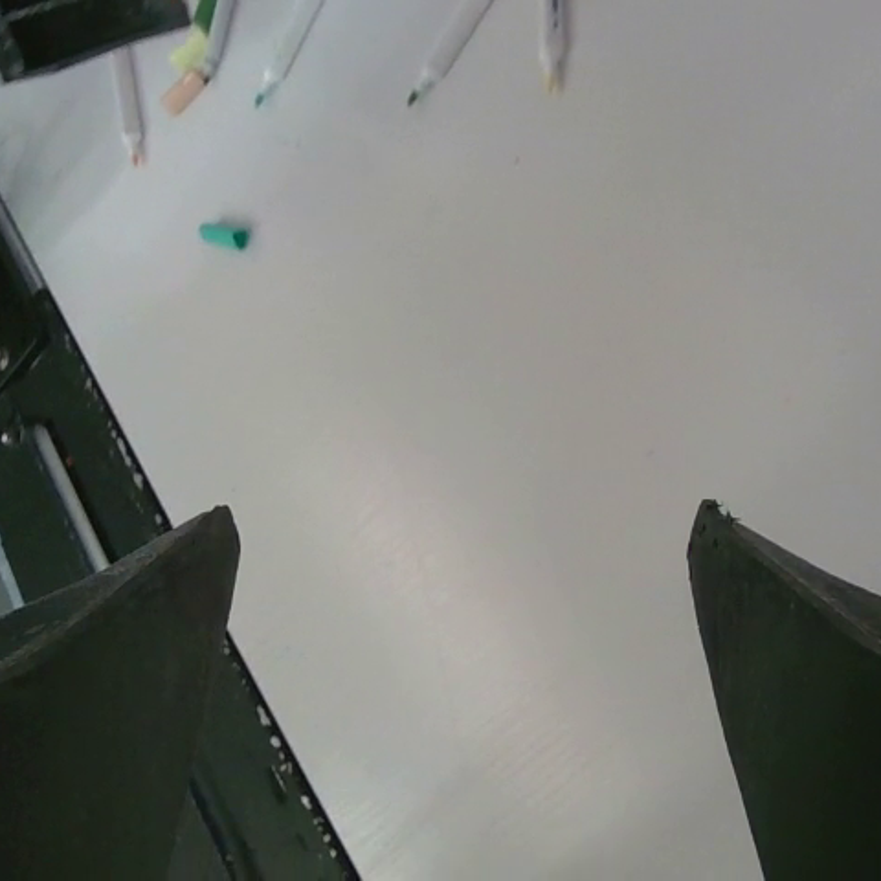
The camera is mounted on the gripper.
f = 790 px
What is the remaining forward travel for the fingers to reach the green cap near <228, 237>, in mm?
About 299mm.
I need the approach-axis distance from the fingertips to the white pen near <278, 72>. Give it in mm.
About 386mm.
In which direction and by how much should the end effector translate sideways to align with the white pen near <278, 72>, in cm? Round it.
Left: 11cm.
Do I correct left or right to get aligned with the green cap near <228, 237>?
Left.
